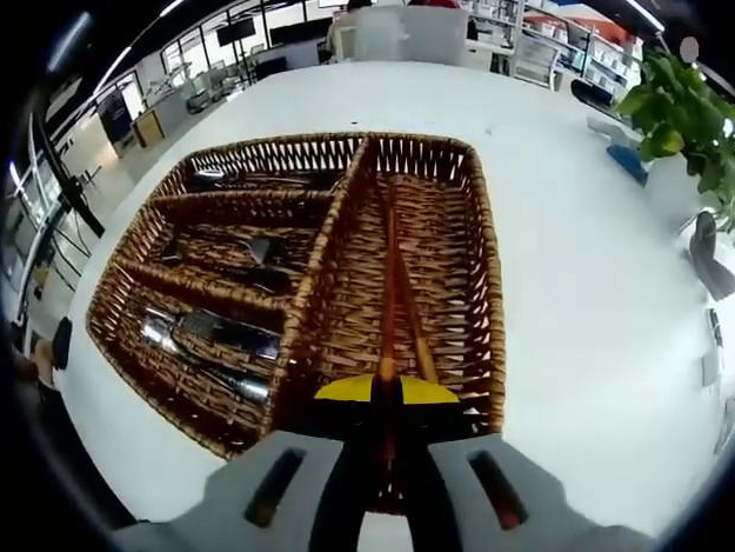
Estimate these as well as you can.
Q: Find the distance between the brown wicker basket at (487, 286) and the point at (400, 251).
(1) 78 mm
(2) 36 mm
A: (1) 78 mm
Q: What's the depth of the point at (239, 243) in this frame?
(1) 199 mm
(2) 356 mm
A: (1) 199 mm
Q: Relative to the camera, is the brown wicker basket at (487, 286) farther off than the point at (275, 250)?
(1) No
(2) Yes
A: (1) No
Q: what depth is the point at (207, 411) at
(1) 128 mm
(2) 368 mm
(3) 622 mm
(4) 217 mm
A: (1) 128 mm
